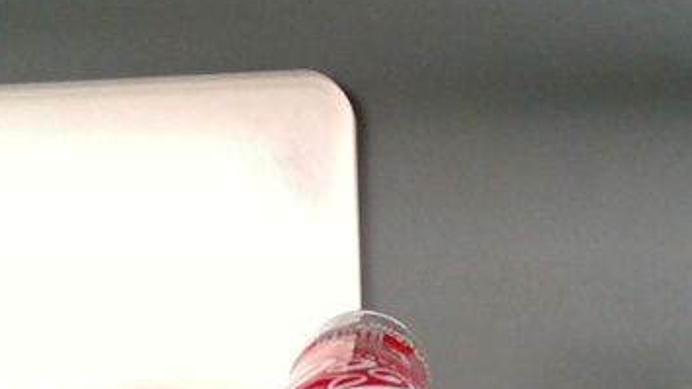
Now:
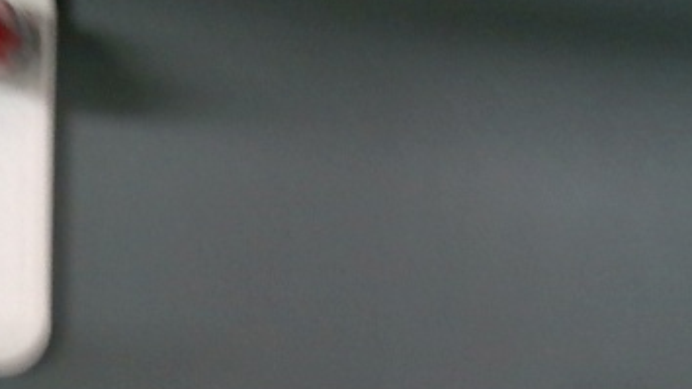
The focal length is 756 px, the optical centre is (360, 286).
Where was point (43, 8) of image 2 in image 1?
[346, 130]
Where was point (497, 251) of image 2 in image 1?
out of view
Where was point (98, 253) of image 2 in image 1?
hidden
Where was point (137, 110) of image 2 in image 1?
[432, 211]
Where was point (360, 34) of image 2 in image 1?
[635, 121]
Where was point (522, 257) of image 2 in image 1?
out of view
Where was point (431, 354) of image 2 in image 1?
out of view
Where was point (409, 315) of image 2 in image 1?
out of view
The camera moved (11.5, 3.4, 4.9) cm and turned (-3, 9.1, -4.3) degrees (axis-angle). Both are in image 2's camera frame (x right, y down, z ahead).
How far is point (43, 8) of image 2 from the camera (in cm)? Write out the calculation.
Same point in image 1: (346, 130)
Lens distortion: small
Without the rotation = (346, 130) rotated by (3, -9.1, 4.3) degrees = (237, 80)
Disparity in x = 237 - 43 = 194 px
Pixels from centre = 237 - 360 = -123 px
Depth = (focal length · move right - pixels from centre · move ahead) / disparity = (756 · 11.5 - (-123) · 4.9) / 194 = (8694 - (-602.7)) / 194 = 9296.7 / 194 = 47.9 cm
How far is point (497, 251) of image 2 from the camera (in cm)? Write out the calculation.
Same point in image 1: out of view, so can't triangulate
Depth by eye ≈ 52.0 cm
